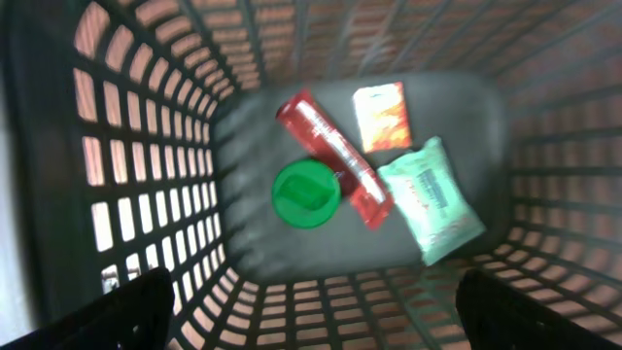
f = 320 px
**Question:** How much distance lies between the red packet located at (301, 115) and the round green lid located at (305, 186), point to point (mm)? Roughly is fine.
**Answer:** 102

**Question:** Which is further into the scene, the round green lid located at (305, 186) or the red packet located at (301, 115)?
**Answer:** red packet

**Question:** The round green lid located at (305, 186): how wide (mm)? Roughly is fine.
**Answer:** 64

